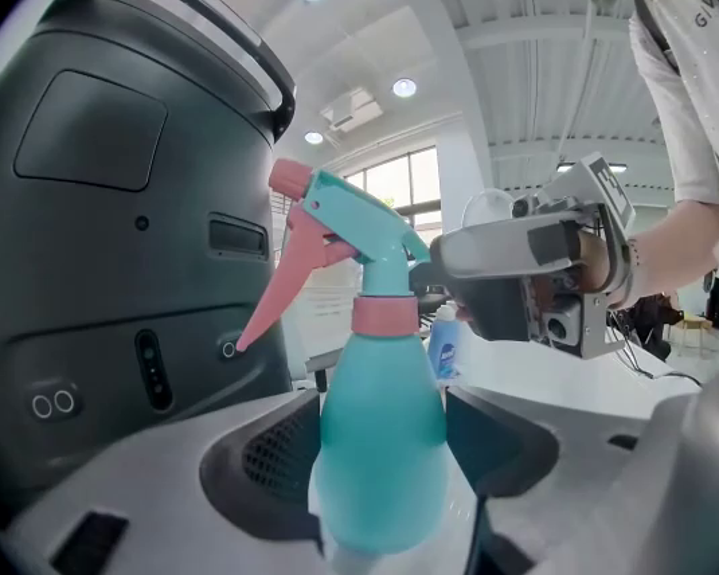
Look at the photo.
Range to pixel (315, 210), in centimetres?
9.4 centimetres from the camera.
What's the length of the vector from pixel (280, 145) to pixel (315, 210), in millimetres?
Around 6410 millimetres, point to point.
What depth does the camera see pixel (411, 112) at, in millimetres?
The camera is 3812 millimetres from pixel (411, 112).
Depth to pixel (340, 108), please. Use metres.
About 3.818 metres.
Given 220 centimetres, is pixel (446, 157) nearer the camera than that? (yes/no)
no
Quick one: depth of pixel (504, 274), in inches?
About 3.3 inches.
